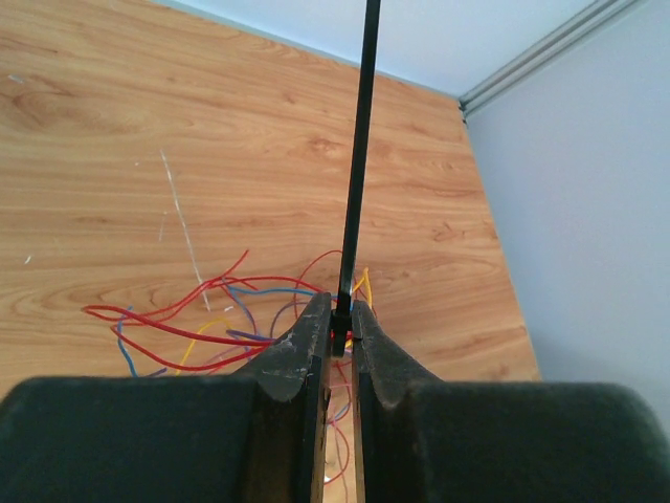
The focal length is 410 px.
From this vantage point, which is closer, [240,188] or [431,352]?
[240,188]

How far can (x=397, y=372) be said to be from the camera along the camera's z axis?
0.081 metres

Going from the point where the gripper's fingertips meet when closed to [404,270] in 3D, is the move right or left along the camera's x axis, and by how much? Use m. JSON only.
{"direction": "right", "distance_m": 0.088}

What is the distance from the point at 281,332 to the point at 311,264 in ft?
0.293

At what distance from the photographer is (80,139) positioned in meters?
0.364

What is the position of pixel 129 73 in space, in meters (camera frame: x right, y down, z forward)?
(-0.215, -0.184, 0.410)

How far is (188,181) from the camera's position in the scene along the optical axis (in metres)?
0.415

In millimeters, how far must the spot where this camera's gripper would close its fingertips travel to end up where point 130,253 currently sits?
283

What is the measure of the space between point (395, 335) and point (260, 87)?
35.4cm

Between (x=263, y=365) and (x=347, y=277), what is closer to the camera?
(x=263, y=365)

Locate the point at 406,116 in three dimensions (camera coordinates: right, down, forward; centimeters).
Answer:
(10.9, -23.0, 68.0)

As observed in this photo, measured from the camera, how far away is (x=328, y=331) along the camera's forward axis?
112 millimetres

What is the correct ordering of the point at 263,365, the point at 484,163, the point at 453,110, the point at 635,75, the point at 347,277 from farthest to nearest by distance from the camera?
the point at 484,163 > the point at 453,110 > the point at 635,75 > the point at 347,277 > the point at 263,365

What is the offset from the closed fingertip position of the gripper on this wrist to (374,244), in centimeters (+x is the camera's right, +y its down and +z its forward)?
(4.4, -3.2, 39.6)

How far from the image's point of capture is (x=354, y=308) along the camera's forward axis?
0.128 m

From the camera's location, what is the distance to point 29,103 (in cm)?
34.8

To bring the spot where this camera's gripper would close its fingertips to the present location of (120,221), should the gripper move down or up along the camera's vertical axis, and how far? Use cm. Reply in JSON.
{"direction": "up", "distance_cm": 4.9}

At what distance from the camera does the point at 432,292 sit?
58.8 cm

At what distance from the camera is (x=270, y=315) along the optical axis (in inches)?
16.71

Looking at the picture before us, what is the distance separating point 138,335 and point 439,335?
38.3 centimetres

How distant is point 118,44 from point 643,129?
723 mm

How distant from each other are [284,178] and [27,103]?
0.817 ft

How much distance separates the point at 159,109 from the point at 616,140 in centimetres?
67.1

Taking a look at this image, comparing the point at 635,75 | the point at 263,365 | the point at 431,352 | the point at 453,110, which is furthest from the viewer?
the point at 453,110

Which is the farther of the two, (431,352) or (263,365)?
(431,352)

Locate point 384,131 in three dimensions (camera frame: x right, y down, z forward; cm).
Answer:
(6.7, -19.1, 63.2)

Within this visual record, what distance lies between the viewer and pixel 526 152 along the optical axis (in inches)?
30.20
